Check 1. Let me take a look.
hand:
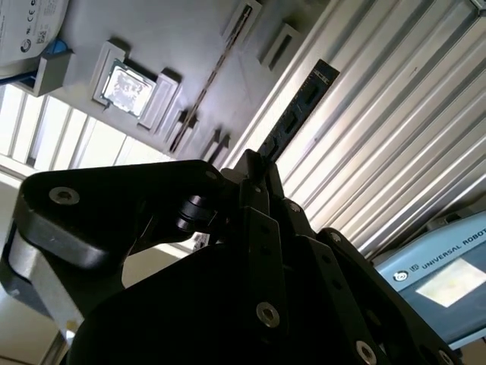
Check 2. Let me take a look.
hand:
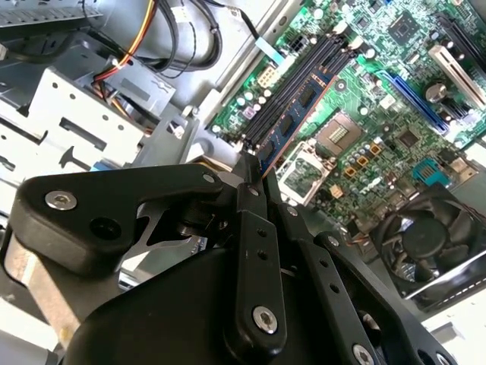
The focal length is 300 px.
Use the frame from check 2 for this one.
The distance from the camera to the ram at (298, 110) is 0.140 m.
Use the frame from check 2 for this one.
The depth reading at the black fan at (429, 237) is 0.286 m.
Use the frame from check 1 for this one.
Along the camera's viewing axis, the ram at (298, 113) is 0.139 m out.
